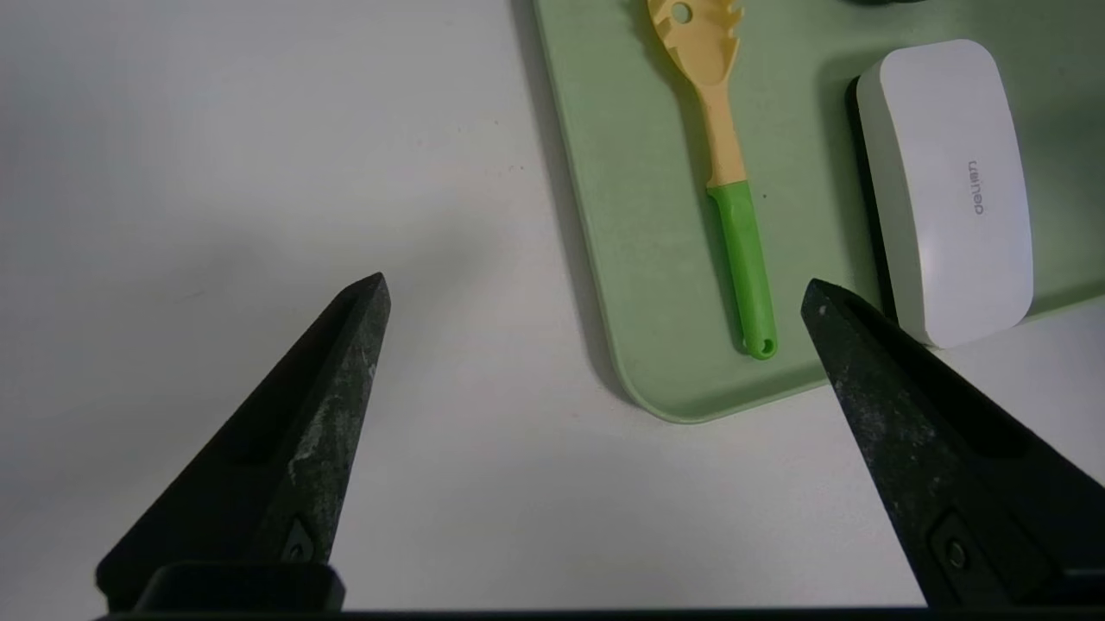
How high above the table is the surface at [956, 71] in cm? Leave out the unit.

3

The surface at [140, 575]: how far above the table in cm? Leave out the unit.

15

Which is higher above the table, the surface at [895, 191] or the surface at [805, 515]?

surface at [895, 191]

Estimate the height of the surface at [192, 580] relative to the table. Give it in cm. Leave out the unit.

16

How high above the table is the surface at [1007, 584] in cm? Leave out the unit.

17

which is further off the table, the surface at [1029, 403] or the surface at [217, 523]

surface at [217, 523]

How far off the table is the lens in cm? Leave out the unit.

22

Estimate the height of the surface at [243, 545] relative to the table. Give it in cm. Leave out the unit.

15

